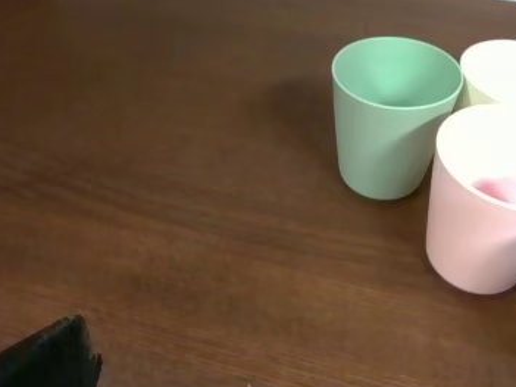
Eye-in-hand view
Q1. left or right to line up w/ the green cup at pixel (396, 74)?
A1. Hmm, right.

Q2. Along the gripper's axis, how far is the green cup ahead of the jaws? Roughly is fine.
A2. Estimated 24 cm.

